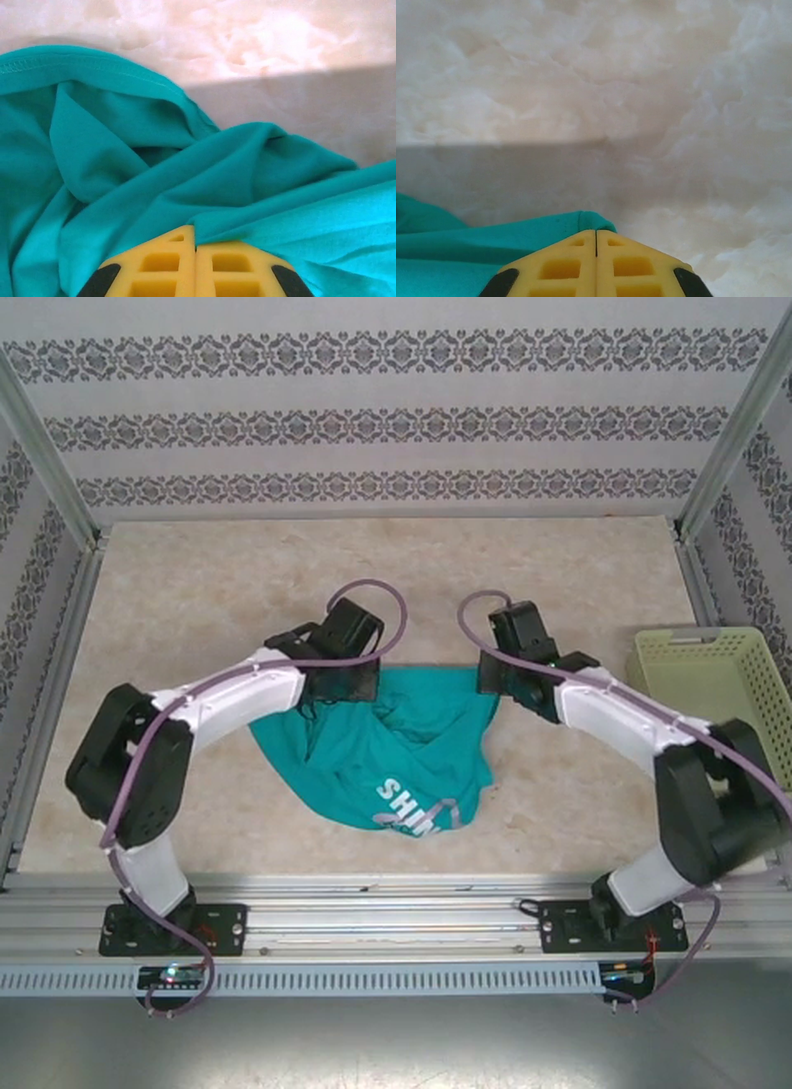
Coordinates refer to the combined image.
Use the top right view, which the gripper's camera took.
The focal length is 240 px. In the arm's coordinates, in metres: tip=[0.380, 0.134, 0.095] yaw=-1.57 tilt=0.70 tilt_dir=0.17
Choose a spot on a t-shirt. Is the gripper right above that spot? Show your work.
T-shirt: at (471, 247)
Going straight down, the gripper lands at: (610, 228)
Offset right in the image: about -0.088 m
Offset up in the image: about -0.011 m
Image right, in the arm's axes = (cos(yaw), sin(yaw)) = (cos(-1.57), sin(-1.57)) = (0.001, -1.000)
Image up, in the arm's axes = (-sin(yaw), cos(yaw)) = (1.000, 0.001)
Move = offset right * image right + offset up * image up = -0.088 * (0.001, -1.000) + (-0.011) * (1.000, 0.001) = (-0.011, 0.088) m
Goal = tip + move = (0.380, 0.134) + (-0.011, 0.088) = (0.369, 0.222) m
Distance to move = sqrt((-0.011)^2 + 0.088^2) = 0.089 m
Lined up (within 0.02 m)? 0.089 >= 0.02, so no
